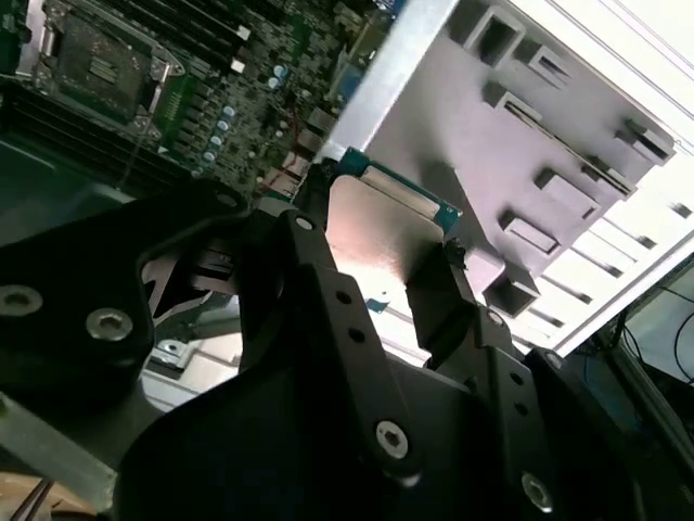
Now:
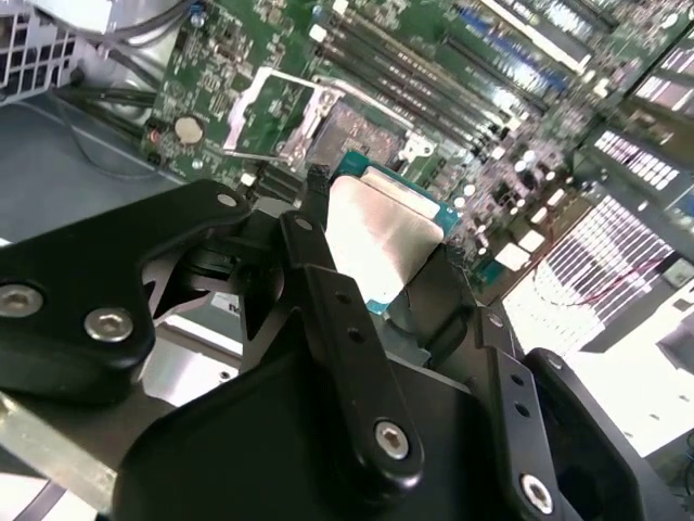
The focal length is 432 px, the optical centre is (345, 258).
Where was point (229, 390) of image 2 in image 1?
on the gripper
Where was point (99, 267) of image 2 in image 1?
on the gripper
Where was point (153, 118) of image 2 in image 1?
out of view
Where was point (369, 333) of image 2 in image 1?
on the gripper
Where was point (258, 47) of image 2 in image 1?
out of view
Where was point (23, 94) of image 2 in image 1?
out of view
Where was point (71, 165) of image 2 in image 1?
out of view
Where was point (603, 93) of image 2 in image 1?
out of view
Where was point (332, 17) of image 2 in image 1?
out of view
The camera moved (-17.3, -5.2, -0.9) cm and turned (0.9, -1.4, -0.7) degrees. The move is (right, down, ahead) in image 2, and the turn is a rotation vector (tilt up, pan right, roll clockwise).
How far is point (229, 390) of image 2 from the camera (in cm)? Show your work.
Same point in image 1: it moves with the camera, so can't triangulate
Depth by eye ≈ 6.8 cm
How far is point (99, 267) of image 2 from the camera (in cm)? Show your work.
Same point in image 1: it moves with the camera, so can't triangulate
Depth by eye ≈ 7.1 cm
